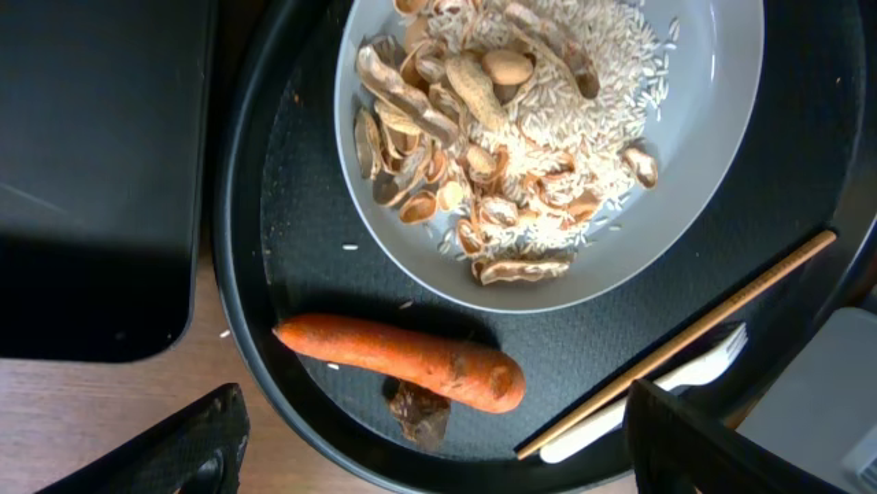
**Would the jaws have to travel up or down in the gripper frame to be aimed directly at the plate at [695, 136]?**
up

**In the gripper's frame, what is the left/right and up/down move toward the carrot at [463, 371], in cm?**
right by 1.3 cm / down by 7.8 cm

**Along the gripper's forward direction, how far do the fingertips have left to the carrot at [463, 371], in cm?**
9.9 cm

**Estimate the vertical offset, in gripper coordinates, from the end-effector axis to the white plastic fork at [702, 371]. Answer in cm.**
down by 12.8 cm

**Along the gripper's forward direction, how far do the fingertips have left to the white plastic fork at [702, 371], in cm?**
15.5 cm

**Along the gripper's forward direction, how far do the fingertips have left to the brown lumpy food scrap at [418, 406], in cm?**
10.2 cm

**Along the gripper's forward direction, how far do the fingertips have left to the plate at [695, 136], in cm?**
14.5 cm

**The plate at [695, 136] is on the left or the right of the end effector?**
right

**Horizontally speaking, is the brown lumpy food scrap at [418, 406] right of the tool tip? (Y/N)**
N

